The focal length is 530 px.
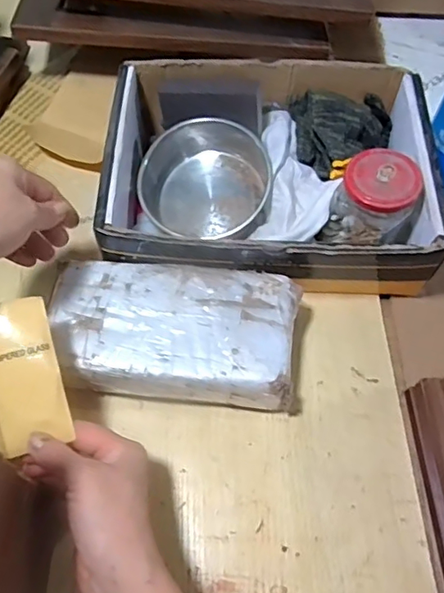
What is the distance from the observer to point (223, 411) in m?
0.466

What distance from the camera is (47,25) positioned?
576 millimetres

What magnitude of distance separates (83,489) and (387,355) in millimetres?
301

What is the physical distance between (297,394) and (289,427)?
0.101 ft

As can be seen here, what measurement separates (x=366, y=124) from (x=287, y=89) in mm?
91

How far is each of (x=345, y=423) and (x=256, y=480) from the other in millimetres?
92

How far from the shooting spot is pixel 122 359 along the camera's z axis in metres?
0.426

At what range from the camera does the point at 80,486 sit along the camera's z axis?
335 millimetres

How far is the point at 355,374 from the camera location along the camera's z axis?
1.602 ft

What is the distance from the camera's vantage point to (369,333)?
508 mm

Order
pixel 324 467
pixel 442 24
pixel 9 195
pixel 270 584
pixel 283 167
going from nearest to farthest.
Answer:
pixel 9 195 < pixel 270 584 < pixel 324 467 < pixel 283 167 < pixel 442 24

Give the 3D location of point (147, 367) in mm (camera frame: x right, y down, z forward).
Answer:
(-59, 56, 424)

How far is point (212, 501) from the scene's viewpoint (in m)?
0.432

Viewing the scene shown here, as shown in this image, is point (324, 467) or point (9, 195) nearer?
point (9, 195)

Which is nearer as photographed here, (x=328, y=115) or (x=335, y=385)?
(x=335, y=385)

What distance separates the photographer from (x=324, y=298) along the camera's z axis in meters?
0.519

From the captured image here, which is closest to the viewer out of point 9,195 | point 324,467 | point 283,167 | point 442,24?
point 9,195

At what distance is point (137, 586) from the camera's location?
311mm

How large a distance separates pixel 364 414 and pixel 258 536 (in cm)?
13.9

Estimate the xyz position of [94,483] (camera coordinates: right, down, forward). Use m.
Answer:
(-0.080, 0.118, 0.336)

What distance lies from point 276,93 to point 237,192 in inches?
4.49

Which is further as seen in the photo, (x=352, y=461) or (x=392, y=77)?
(x=392, y=77)

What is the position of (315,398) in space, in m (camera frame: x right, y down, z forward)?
(0.083, 0.091, 0.476)
